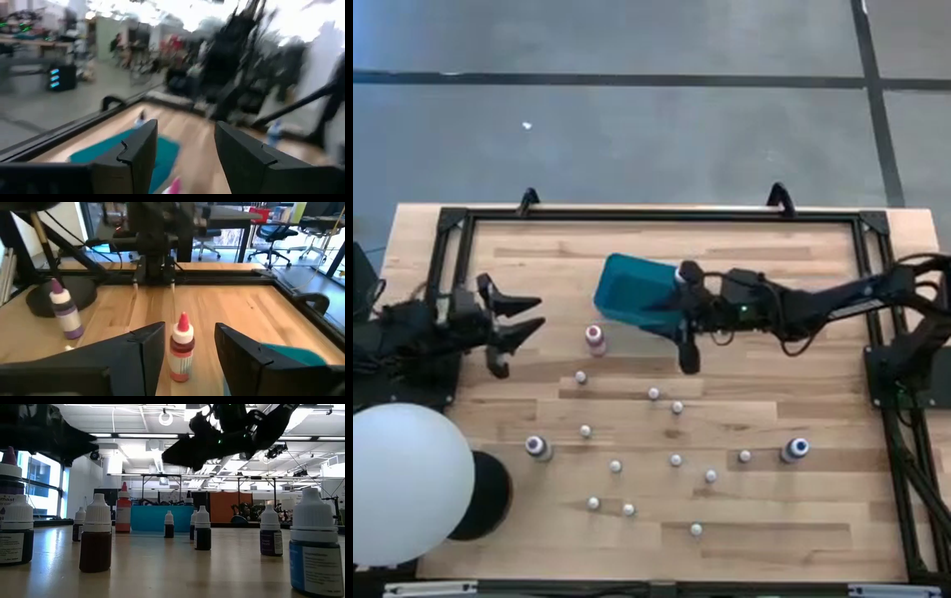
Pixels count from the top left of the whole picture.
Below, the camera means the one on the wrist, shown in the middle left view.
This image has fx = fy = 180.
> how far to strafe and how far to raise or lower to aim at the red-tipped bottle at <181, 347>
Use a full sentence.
Pointing the fingers straight at the red-tipped bottle at <181, 347> calls for a shift of 0.003 m left and 0.080 m down.
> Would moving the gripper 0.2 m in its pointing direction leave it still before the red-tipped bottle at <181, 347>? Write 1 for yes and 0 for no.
0
